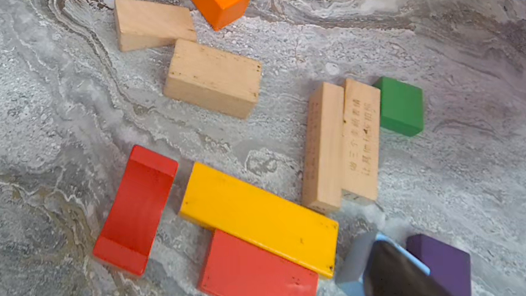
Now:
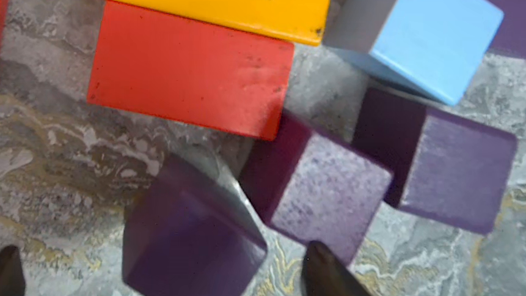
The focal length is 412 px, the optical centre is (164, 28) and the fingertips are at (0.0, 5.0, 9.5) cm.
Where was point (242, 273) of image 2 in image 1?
out of view
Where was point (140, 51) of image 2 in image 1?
[232, 262]
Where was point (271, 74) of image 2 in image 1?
[305, 290]
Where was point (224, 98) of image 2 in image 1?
out of view
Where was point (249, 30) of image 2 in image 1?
[292, 260]
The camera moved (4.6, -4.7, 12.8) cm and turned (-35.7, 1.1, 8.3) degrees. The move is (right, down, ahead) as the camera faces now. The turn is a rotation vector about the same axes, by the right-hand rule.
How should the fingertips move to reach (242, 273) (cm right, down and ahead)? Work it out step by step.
Same point in image 1: out of view, so can't triangulate
Estimated depth ~ 11.4 cm
Right of the camera ~ 2.2 cm
Down from the camera ~ 6.3 cm
Offset = (right, down, depth) - fingertips = (2.2, 6.3, 11.4) - (0.0, 5.0, 9.5) = (2.2, 1.3, 1.9) cm
If I closed now, would that point be between the fingertips? no
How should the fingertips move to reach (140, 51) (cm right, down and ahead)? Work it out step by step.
Same point in image 1: (232, 262)
Lens distortion: small
Without the rotation = (232, 262) rotated by (35.7, -1.1, -8.3) degrees = (227, -25)
Shift in x = 227 - 140 = 87 px
Pixels from centre = 227 - 164 = 63 px
Depth = (focal length * move right - pixels from centre * move ahead) / shift = (412 * 4.6 - 63 * 12.8) / 87 = (1895.2 - 806.4) / 87 = 1088.8 / 87 = 12.5 cm
Right of the camera = (x - centre x) * depth / focal length = (140 - 164) * 12.5 / 412 = -0.7 cm
Down from the camera = (y - centre y) * depth / focal length = (51 - 28) * 12.5 / 412 = 0.7 cm
Offset = (right, down, depth) - fingertips = (-0.7, 0.7, 12.5) - (0.0, 5.0, 9.5) = (-0.7, -4.3, 3.0) cm
If I closed now, would that point be between the fingertips? no
